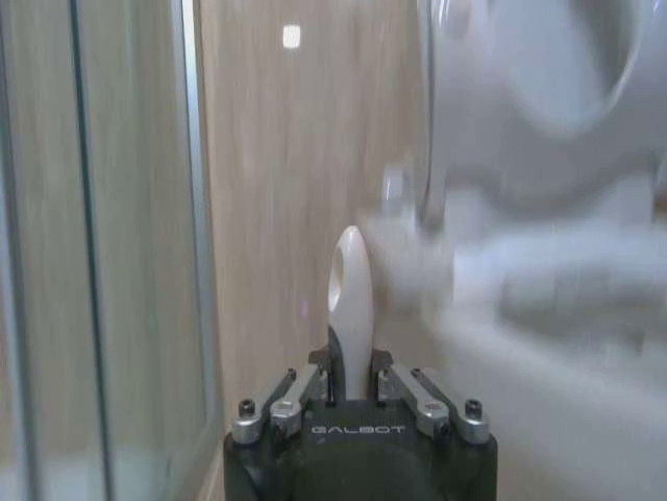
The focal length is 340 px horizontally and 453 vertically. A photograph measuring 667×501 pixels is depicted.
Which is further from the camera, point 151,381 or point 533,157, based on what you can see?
point 151,381

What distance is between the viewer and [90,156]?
14.91 inches

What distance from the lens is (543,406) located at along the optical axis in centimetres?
29.5

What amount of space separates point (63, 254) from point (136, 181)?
7.41 inches

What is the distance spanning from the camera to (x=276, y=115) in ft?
2.53

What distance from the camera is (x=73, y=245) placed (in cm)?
35.2

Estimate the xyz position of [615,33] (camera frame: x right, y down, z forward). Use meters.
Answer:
(0.420, -0.249, 0.505)

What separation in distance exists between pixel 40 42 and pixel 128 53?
190 millimetres

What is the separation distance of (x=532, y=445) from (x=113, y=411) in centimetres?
47.6

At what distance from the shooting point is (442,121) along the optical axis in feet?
1.43

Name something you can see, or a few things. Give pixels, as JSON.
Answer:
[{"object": "thin white toilet brush", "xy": [351, 307]}]

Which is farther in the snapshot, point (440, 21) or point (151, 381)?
point (151, 381)

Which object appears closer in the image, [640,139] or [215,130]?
[640,139]

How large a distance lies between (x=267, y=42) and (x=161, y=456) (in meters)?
0.66

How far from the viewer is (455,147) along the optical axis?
1.440 ft

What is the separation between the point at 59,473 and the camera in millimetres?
318

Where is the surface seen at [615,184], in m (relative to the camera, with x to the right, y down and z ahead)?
(0.374, -0.071, 0.449)

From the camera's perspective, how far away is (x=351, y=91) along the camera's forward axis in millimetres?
791
